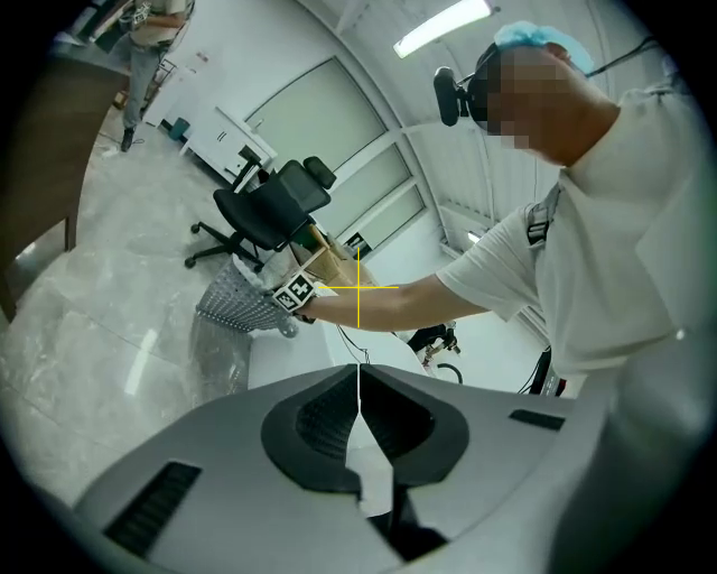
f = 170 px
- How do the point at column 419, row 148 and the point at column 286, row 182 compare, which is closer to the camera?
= point at column 286, row 182
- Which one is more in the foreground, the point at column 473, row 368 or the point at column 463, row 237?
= point at column 473, row 368
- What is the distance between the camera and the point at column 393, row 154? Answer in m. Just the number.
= 2.7
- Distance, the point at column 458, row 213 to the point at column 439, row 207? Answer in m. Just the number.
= 0.6
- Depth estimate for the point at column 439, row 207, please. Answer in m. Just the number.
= 3.3
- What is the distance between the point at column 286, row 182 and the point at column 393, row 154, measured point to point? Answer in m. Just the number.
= 2.5
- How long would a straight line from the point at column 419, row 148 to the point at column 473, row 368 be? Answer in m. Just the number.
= 4.3
